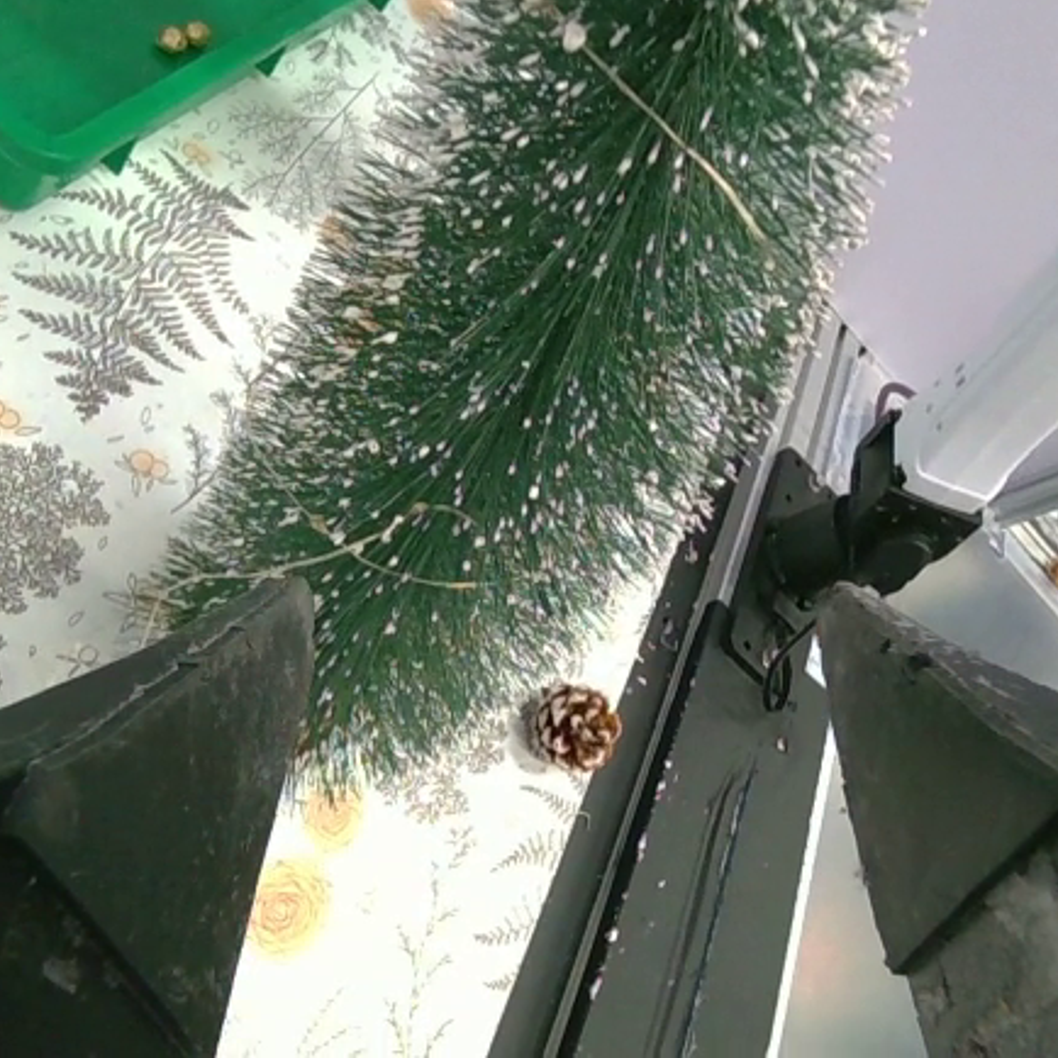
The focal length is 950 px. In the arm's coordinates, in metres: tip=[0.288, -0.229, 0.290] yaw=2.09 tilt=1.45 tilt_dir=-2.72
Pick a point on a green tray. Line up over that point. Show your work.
Green tray: pixel (28, 71)
Going straight down, the gripper lands at: (77, 851)
Error right in the picture ≈ -0.113 m
Error up in the picture ≈ 0.327 m
Picture right, in the arm's axes = (cos(yaw), sin(yaw)) = (cos(2.09), sin(2.09)) = (-0.496, 0.868)
Picture up, in the arm's axes = (-sin(yaw), cos(yaw)) = (-0.868, -0.496)
Move = error right × picture right + error up × picture up = -0.113 × (-0.496, 0.868) + 0.327 × (-0.868, -0.496) = (-0.228, -0.260) m
Target = tip + move = (0.288, -0.229) + (-0.228, -0.260) = (0.060, -0.489) m
Length of the move = √((-0.228)² + (-0.260)²) = 0.346 m
Lined up before the move (within 0.02 m)? 0.346 ≥ 0.02, so no
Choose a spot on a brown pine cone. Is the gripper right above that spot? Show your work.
Brown pine cone: pixel (576, 727)
Going straight down, the gripper lands at: (77, 851)
Error right in the picture ≈ 0.206 m
Error up in the picture ≈ 0.079 m
Picture right, in the arm's axes = (cos(yaw), sin(yaw)) = (cos(2.09), sin(2.09)) = (-0.496, 0.868)
Picture up, in the arm's axes = (-sin(yaw), cos(yaw)) = (-0.868, -0.496)
Move = error right × picture right + error up × picture up = 0.206 × (-0.496, 0.868) + 0.079 × (-0.868, -0.496) = (-0.171, 0.140) m
Target = tip + move = (0.288, -0.229) + (-0.171, 0.140) = (0.117, -0.089) m
Length of the move = √((-0.171)² + 0.140²) = 0.221 m
Lined up (within 0.02 m)? 0.221 ≥ 0.02, so no
